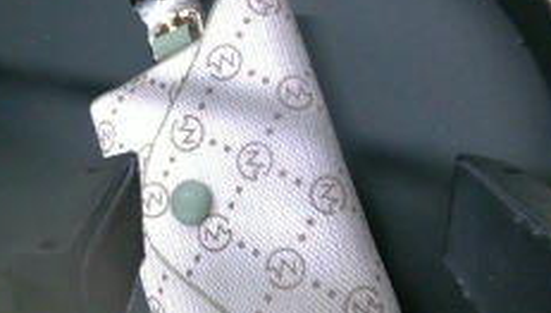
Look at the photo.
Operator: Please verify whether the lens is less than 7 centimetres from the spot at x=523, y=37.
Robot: No
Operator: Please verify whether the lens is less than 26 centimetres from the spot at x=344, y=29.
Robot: Yes
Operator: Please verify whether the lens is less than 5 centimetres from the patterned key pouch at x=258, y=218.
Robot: No
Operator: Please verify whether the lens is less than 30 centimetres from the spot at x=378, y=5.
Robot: Yes
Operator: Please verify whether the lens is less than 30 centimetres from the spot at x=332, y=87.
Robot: Yes
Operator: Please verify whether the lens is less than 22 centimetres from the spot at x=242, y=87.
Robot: Yes
